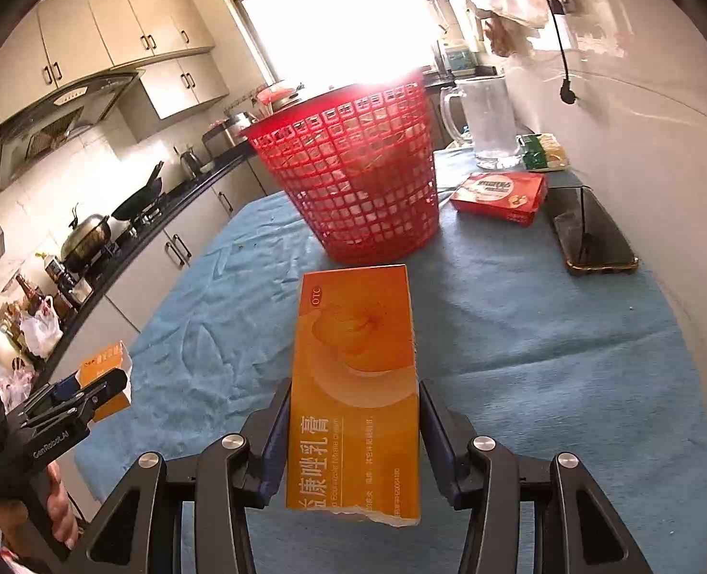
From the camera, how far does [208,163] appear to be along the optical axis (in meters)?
1.644

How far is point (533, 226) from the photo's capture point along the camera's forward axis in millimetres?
272

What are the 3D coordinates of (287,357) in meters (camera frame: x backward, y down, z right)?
(-0.257, 0.064, -0.060)

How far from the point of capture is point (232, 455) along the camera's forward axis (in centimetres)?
6.7

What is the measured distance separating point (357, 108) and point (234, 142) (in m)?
1.630

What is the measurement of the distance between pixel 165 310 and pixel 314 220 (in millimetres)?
342

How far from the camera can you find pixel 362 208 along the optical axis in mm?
261

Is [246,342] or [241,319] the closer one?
[246,342]

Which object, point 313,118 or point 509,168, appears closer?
point 313,118

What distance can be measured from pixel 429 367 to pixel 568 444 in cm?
11.3

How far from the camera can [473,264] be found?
0.263m

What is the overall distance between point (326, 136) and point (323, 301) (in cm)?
15.2

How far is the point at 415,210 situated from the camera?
0.921ft

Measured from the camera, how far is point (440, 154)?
1.682ft

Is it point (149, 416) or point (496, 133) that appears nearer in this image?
point (149, 416)

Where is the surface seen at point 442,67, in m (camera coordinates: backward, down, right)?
(-1.339, -1.321, 0.517)

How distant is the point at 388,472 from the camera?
0.271ft
